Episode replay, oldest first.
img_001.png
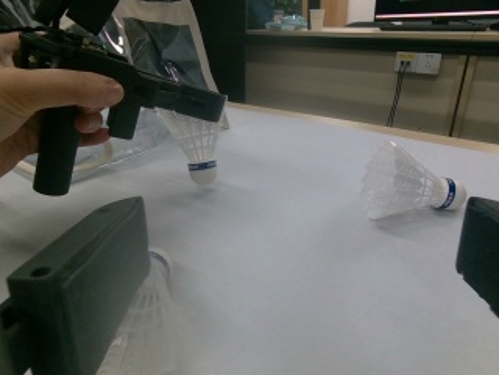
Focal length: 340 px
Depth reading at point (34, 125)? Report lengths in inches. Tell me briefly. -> Estimated at 9.5 inches.
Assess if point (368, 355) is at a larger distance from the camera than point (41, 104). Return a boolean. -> false
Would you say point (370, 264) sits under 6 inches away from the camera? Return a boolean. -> false
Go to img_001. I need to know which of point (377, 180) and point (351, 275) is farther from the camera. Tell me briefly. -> Farther: point (377, 180)
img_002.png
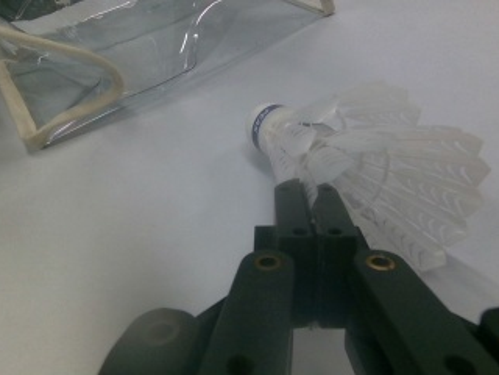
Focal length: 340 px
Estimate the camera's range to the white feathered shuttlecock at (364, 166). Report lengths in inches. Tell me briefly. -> The depth is 4.9 inches.
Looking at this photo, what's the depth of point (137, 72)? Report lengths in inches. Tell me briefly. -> 9.9 inches from the camera.
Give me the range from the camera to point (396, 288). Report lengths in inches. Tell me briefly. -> It's roughly 2.4 inches from the lens.
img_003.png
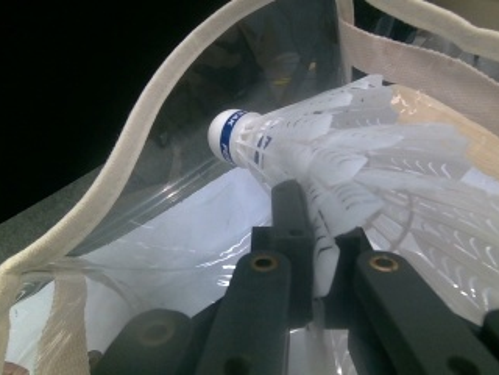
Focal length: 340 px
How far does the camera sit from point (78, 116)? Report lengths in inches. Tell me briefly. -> 37.7 inches, roughly.
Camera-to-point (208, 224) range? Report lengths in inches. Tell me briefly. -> The camera is 13.3 inches from point (208, 224).
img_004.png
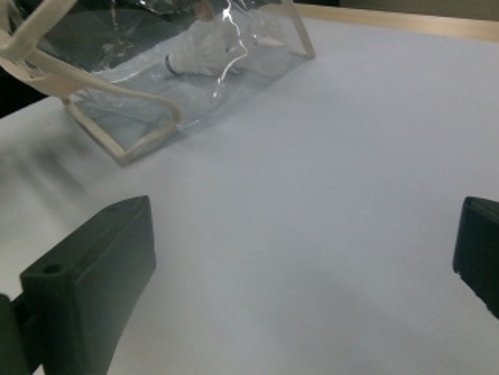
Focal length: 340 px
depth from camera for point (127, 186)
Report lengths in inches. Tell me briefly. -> Somewhere near 11.7 inches.
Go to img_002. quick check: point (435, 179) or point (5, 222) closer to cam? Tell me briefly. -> I'd say point (435, 179).
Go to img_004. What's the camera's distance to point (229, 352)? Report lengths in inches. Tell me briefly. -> Close to 6.8 inches.
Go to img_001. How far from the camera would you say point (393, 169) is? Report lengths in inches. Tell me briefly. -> Its depth is about 9.8 inches.
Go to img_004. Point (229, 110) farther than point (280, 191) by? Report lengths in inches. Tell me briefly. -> Around 4.0 inches, I think.
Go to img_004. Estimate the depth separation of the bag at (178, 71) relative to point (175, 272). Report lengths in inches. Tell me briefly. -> Roughly 8.7 inches.
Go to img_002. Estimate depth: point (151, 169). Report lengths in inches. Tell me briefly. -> Roughly 7.3 inches from the viewpoint.
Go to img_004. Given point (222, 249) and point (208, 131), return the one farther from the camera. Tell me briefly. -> Point (208, 131) is farther.
